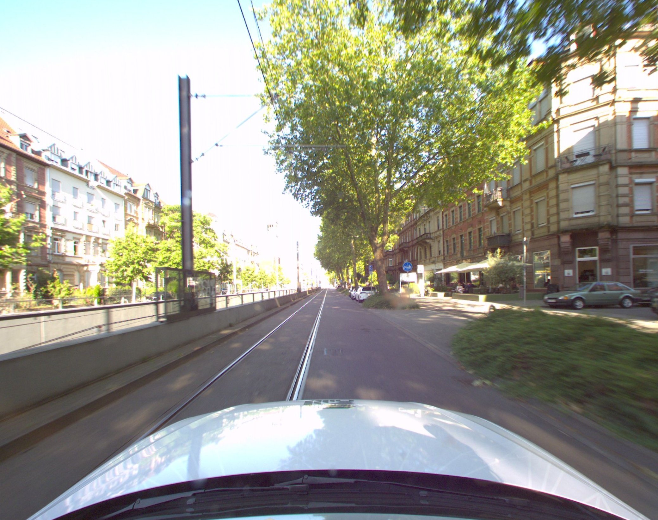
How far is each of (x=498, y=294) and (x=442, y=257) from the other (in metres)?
23.9

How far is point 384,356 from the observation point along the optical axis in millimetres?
6397

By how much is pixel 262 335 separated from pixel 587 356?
7713mm

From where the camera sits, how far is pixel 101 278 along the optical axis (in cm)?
3827

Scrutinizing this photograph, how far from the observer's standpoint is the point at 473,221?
3466 centimetres

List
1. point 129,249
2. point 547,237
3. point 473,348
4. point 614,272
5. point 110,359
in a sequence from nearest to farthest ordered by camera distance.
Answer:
1. point 110,359
2. point 473,348
3. point 614,272
4. point 547,237
5. point 129,249

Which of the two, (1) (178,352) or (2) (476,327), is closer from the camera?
(1) (178,352)

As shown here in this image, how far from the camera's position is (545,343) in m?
4.51

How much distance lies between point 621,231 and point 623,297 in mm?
6751

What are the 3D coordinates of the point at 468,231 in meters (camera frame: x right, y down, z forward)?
(16.02, -3.17, 35.82)

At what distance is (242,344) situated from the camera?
312 inches

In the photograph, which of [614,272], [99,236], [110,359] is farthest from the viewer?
[99,236]

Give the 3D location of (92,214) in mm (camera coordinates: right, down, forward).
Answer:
(-30695, -5750, 39953)

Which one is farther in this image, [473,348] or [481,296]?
[481,296]

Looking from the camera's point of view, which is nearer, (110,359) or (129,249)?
(110,359)

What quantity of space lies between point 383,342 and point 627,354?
4968mm

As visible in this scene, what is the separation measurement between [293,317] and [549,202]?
20.5 meters

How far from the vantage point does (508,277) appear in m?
20.6

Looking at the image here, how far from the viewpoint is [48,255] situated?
32.8m

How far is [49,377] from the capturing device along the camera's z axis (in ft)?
12.3

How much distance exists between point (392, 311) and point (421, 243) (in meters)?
36.9

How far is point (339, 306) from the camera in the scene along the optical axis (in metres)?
22.1

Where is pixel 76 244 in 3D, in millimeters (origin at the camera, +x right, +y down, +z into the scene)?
(-30709, -1785, 37190)
